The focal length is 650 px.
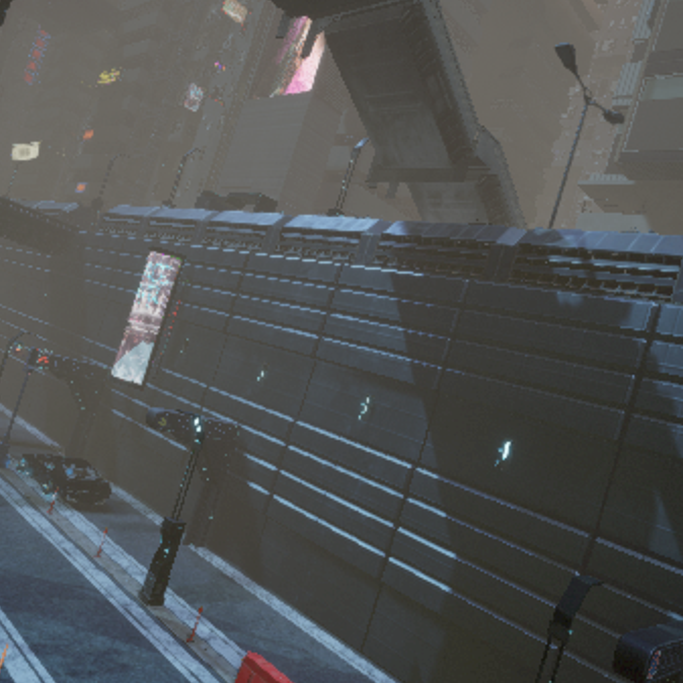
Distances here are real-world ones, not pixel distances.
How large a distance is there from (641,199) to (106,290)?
105 ft

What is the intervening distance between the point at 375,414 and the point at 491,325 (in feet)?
16.7

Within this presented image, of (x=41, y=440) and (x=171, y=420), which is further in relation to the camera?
(x=41, y=440)

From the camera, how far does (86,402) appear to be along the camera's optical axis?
34.5m

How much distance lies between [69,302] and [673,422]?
3612 cm

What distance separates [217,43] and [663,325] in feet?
198

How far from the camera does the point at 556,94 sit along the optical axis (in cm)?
6468

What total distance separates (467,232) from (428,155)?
22.2 ft

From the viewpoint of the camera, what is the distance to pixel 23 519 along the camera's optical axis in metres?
23.6

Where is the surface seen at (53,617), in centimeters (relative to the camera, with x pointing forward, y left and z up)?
(1691, 713, -700)

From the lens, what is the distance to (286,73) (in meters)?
58.9

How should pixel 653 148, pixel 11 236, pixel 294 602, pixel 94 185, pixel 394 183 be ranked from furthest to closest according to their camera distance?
pixel 94 185 → pixel 11 236 → pixel 653 148 → pixel 394 183 → pixel 294 602

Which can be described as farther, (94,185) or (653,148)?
(94,185)

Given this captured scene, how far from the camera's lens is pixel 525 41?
202 feet

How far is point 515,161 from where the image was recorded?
62.1 metres

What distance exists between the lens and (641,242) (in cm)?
1698

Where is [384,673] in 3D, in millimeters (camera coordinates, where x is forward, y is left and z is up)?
(18287, -1290, -9700)

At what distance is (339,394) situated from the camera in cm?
2289

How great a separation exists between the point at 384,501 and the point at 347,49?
17349mm

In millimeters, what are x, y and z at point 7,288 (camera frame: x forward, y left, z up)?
(49726, 23405, 3521)

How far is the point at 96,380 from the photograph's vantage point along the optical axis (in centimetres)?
3461

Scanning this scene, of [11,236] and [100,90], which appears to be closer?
[11,236]

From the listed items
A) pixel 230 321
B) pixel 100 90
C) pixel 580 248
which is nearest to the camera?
pixel 580 248
